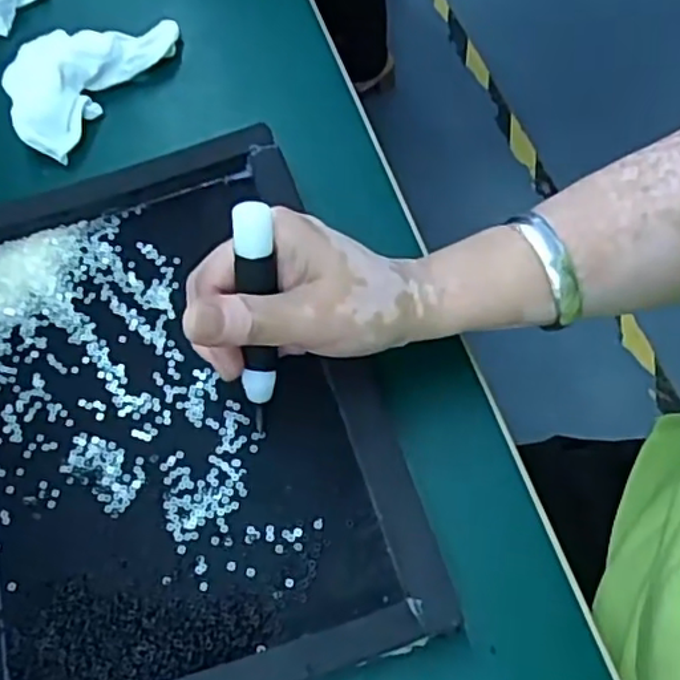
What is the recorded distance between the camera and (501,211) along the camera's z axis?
1.361m

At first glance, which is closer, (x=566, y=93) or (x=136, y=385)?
(x=136, y=385)

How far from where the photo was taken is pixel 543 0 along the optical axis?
168.9cm

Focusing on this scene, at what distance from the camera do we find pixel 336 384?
1.219 feet

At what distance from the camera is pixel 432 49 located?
1.615 meters

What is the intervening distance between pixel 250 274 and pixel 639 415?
998 millimetres

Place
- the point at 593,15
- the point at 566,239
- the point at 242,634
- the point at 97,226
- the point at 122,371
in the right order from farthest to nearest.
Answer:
the point at 593,15 > the point at 97,226 > the point at 122,371 > the point at 566,239 > the point at 242,634

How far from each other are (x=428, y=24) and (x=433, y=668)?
157.1 centimetres

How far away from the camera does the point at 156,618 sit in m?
0.326

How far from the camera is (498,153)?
1.450m

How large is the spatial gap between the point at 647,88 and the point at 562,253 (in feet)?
4.984

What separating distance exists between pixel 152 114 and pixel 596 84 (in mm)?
1383

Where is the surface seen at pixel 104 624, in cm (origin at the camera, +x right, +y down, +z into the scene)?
(-10.5, 12.7, 32.5)

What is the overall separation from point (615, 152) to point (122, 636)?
166.6 cm

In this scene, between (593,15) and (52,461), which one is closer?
(52,461)

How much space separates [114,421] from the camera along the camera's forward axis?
1.241 ft

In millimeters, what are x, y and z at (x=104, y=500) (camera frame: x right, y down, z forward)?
(-115, 78, 357)

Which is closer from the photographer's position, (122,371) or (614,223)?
(614,223)

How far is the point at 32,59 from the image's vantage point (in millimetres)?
508

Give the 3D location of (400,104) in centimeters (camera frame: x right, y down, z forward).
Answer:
(12.1, -47.4, 150.4)

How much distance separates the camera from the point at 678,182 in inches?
13.71

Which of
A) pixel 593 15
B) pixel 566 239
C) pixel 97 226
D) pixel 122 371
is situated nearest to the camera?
pixel 566 239

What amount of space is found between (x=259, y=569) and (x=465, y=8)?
5.208ft
